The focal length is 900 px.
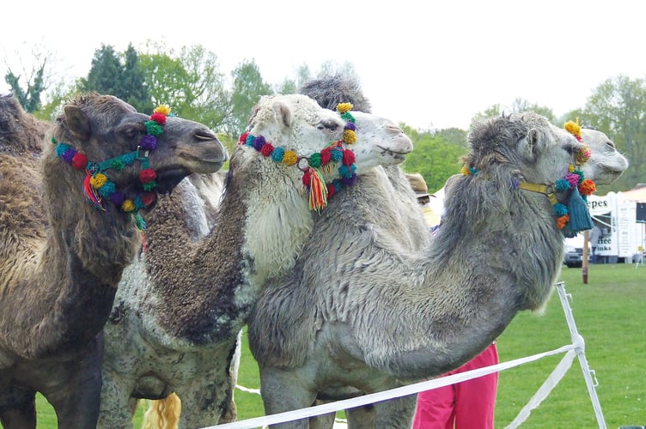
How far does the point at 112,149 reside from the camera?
400 centimetres

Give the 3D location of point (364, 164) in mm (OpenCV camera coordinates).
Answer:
(215, -259, 4668)

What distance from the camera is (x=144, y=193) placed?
13.1 ft

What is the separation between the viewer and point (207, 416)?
490 centimetres

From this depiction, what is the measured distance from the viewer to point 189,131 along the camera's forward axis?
13.2 feet

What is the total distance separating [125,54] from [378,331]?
2759 centimetres

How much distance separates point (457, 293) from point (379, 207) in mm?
786

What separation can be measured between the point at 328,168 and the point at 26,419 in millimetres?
2091

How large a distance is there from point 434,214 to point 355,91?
2596 mm

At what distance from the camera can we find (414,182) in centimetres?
707

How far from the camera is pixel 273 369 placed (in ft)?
14.8

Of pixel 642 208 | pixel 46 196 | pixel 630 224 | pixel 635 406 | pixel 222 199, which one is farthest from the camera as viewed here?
pixel 630 224

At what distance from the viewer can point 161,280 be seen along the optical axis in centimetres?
472

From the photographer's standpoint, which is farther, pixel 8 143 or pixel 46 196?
pixel 8 143

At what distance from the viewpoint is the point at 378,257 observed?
446cm

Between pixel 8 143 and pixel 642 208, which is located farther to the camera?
pixel 642 208

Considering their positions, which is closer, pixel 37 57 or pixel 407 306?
pixel 407 306

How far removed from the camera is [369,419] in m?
5.18

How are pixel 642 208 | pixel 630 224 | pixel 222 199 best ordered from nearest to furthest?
pixel 222 199
pixel 642 208
pixel 630 224

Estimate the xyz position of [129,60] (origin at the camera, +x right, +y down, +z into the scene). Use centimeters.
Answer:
(-616, -490, 2878)

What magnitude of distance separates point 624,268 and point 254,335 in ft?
102

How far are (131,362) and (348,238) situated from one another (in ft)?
4.45

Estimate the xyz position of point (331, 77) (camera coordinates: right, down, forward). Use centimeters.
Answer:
(5, -83, 545)
